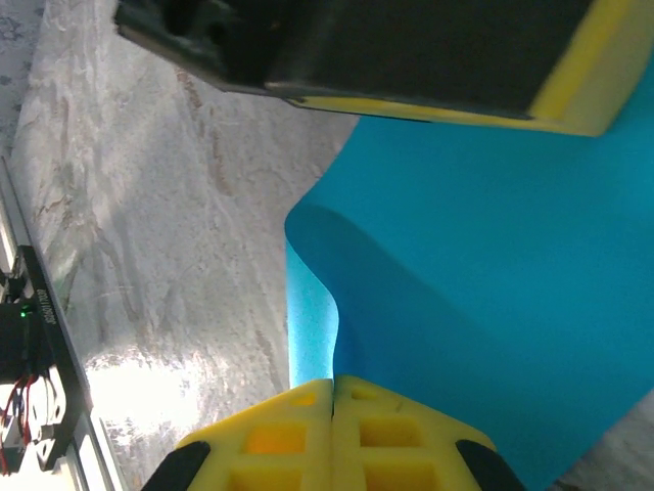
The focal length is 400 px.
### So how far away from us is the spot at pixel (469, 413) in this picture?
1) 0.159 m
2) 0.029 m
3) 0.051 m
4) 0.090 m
4

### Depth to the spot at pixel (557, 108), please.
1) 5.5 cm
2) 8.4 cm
1

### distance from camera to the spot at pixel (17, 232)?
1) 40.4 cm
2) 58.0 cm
1

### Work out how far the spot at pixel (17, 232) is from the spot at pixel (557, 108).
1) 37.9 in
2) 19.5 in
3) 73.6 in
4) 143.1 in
2

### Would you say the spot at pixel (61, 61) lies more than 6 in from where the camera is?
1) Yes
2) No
1

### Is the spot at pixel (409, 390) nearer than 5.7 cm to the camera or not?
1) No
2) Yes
1

